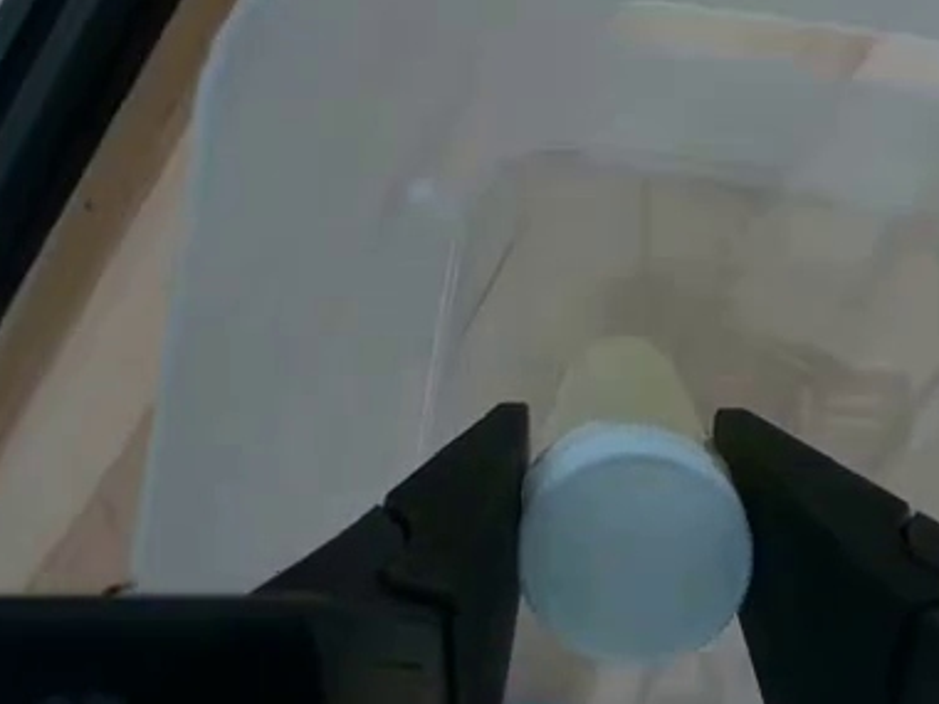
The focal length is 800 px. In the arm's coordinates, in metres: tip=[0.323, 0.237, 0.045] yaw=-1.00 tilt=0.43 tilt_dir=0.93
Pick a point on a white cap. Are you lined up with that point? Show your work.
White cap: pixel (616, 542)
Where the gripper would land: (636, 452)
Offset right in the picture ~ -0.001 m
Offset up in the picture ~ -0.007 m
Picture right, in the arm's axes = (cos(yaw), sin(yaw)) = (cos(-1.00), sin(-1.00)) = (0.540, -0.841)
Picture up, in the arm's axes = (-sin(yaw), cos(yaw)) = (0.841, 0.540)
Move = offset right * picture right + offset up * picture up = -0.001 * (0.540, -0.841) + (-0.007) * (0.841, 0.540) = (-0.006, -0.003) m
Target = tip + move = (0.323, 0.237) + (-0.006, -0.003) = (0.317, 0.234) m
Distance to move = sqrt((-0.006)**2 + (-0.003)**2) = 0.007 m
Lined up (within 0.02 m)? 0.007 < 0.02, so yes
